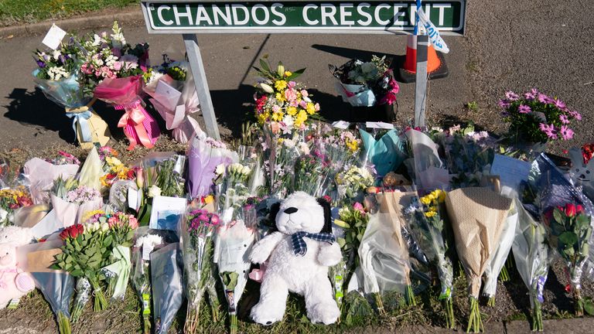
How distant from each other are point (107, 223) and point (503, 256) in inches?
101

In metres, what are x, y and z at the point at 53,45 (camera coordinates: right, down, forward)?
(-2.07, -1.03, 4.65)

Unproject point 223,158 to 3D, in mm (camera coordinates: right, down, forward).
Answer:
(-577, -63, 4277)

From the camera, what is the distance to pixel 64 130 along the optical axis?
5574 mm

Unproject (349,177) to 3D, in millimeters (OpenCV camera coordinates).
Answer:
(379, 76, 3971)

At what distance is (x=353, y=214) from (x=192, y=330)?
1.24 meters

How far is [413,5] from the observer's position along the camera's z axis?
379 centimetres

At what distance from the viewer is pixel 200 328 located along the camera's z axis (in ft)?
11.2

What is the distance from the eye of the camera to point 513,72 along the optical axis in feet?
18.2

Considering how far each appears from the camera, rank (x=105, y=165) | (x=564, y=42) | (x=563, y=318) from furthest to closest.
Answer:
(x=564, y=42) > (x=105, y=165) > (x=563, y=318)

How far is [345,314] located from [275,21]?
2.17 metres

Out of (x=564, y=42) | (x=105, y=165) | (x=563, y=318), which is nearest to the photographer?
(x=563, y=318)

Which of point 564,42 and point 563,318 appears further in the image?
point 564,42

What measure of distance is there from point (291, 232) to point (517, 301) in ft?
4.79

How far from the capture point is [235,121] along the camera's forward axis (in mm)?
5332

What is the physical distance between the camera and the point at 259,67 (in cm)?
625

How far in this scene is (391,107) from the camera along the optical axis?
4836 millimetres

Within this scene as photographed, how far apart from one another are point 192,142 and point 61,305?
1496mm

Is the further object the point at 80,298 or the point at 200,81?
the point at 200,81

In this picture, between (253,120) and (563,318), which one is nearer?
(563,318)

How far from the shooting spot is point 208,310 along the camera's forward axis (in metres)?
3.52

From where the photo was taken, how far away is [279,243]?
3512mm

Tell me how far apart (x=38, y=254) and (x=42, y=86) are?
70.0 inches
